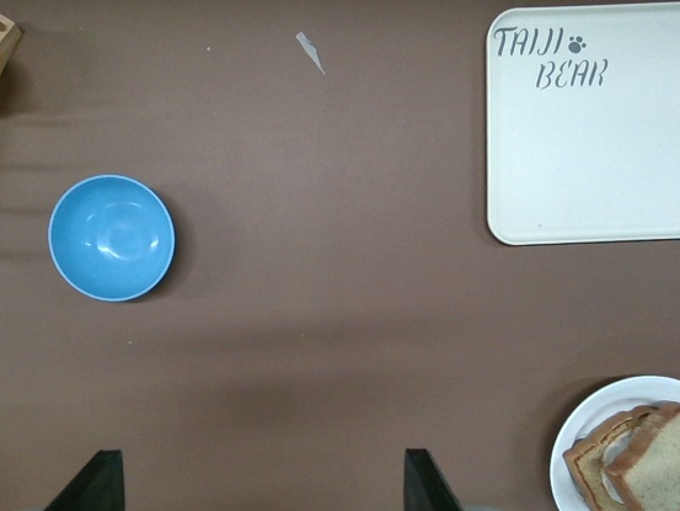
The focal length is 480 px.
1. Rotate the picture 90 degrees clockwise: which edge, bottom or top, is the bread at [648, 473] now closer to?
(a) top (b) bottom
b
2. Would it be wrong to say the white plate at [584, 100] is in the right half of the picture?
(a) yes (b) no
b
